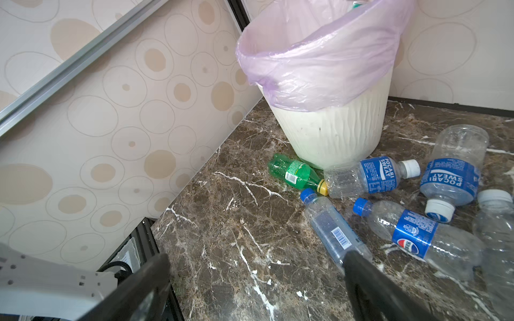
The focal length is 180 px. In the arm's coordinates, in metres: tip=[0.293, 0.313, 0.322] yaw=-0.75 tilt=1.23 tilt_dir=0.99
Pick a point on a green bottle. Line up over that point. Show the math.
Green bottle: at (294, 172)
Going straight down, the gripper lands at: (335, 307)
Error right in the image ≈ -0.016 m
Error up in the image ≈ 0.228 m
Image right, in the arm's axes = (cos(yaw), sin(yaw)) = (cos(-0.75), sin(-0.75)) = (0.732, -0.682)
Image up, in the arm's axes = (-sin(yaw), cos(yaw)) = (0.682, 0.732)
Move = error right · image right + error up · image up = -0.016 · (0.732, -0.682) + 0.228 · (0.682, 0.732) = (0.144, 0.178) m
New position = tip + move = (0.293, 0.313) + (0.144, 0.178) = (0.437, 0.491) m
Distance to move = √(0.144² + 0.178²) = 0.229 m
Lined up before the move (within 0.02 m)? 0.229 ≥ 0.02, so no
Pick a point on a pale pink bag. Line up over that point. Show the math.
Pale pink bag: at (320, 63)
Going straight down, the gripper lands at: (335, 307)
Error right in the image ≈ 0.078 m, ignoring height (the point only appears left of the landing spot because of the viewpoint)
Error up in the image ≈ 0.207 m
Image right, in the arm's axes = (cos(yaw), sin(yaw)) = (cos(-0.75), sin(-0.75)) = (0.732, -0.682)
Image up, in the arm's axes = (-sin(yaw), cos(yaw)) = (0.682, 0.732)
Move = error right · image right + error up · image up = 0.078 · (0.732, -0.682) + 0.207 · (0.682, 0.732) = (0.198, 0.098) m
New position = tip + move = (0.293, 0.313) + (0.198, 0.098) = (0.491, 0.411) m
Distance to move = √(0.198² + 0.098²) = 0.221 m
Lined up before the move (within 0.02 m)? 0.221 ≥ 0.02, so no
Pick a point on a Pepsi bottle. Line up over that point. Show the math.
Pepsi bottle: at (414, 233)
Going straight down, the gripper lands at: (335, 307)
Error right in the image ≈ 0.141 m
Error up in the image ≈ 0.072 m
Image right, in the arm's axes = (cos(yaw), sin(yaw)) = (cos(-0.75), sin(-0.75)) = (0.732, -0.682)
Image up, in the arm's axes = (-sin(yaw), cos(yaw)) = (0.682, 0.732)
Move = error right · image right + error up · image up = 0.141 · (0.732, -0.682) + 0.072 · (0.682, 0.732) = (0.152, -0.043) m
New position = tip + move = (0.293, 0.313) + (0.152, -0.043) = (0.445, 0.270) m
Distance to move = √(0.152² + (-0.043)²) = 0.158 m
Lined up before the move (within 0.02 m)? 0.158 ≥ 0.02, so no
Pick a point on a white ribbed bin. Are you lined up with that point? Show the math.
White ribbed bin: at (333, 133)
Going straight down, the gripper lands at: (335, 307)
Error right in the image ≈ 0.081 m
Error up in the image ≈ 0.229 m
Image right, in the arm's axes = (cos(yaw), sin(yaw)) = (cos(-0.75), sin(-0.75)) = (0.732, -0.682)
Image up, in the arm's axes = (-sin(yaw), cos(yaw)) = (0.682, 0.732)
Move = error right · image right + error up · image up = 0.081 · (0.732, -0.682) + 0.229 · (0.682, 0.732) = (0.215, 0.112) m
New position = tip + move = (0.293, 0.313) + (0.215, 0.112) = (0.508, 0.425) m
Distance to move = √(0.215² + 0.112²) = 0.242 m
Lined up (within 0.02 m)? 0.242 ≥ 0.02, so no
